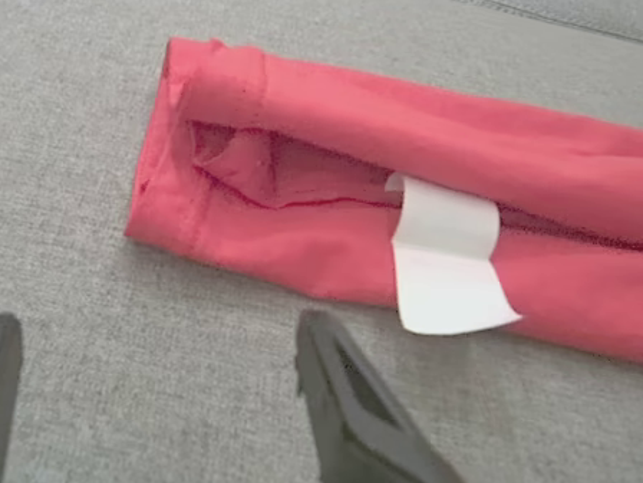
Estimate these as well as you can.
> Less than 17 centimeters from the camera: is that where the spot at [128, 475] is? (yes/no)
Yes.
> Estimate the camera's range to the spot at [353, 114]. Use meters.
0.183 meters.
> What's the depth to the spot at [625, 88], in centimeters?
34.9 centimeters.
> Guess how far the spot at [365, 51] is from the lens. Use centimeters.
30.5 centimeters.
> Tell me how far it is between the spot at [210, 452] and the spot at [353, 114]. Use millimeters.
90 millimeters.
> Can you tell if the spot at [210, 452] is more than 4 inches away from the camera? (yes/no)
Yes.
